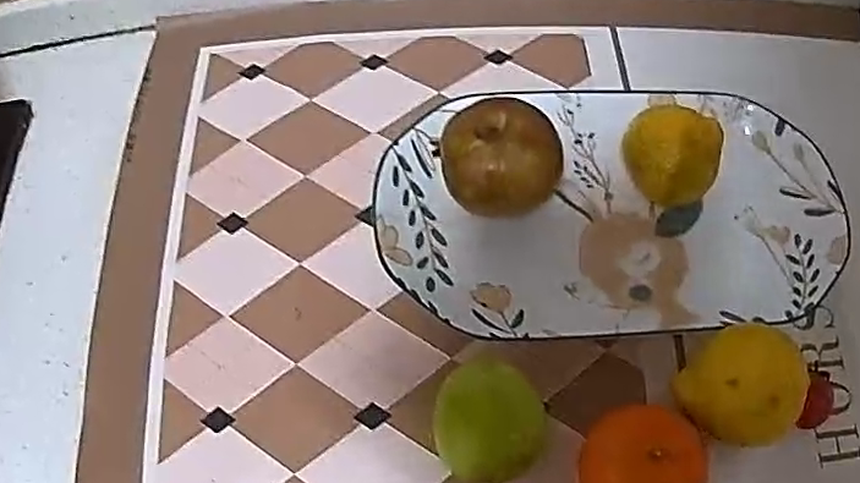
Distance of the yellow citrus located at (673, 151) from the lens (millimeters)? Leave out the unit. 390
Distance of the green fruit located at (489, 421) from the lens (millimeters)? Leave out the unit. 336
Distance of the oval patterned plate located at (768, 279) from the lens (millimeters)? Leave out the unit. 410
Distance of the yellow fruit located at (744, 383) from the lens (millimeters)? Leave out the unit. 337
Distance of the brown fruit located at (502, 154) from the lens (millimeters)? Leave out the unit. 381
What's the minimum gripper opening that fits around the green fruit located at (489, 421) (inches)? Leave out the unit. 2
